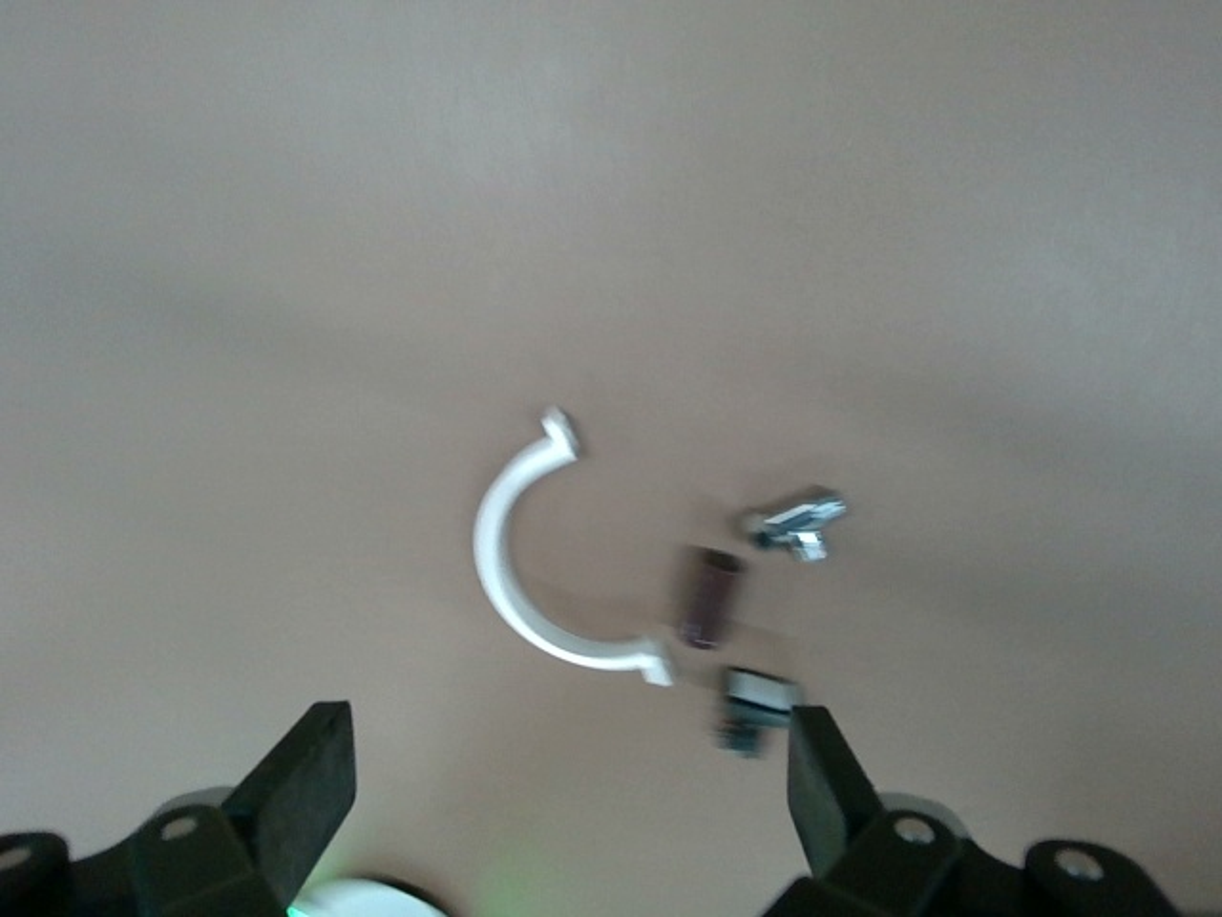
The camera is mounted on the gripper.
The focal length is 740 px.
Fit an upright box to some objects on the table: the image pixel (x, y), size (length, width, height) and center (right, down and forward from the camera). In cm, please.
shiny metal fitting: [797, 524], [5.5, 4.8, 1.7], [11.7, 3.8, 47.4] cm
white curved plastic handle: [558, 449], [20.1, 10.0, 2.0], [-3.7, 7.5, 50.6] cm
dark brown cylinder: [716, 574], [6.3, 3.0, 2.5], [6.6, 9.3, 49.4] cm

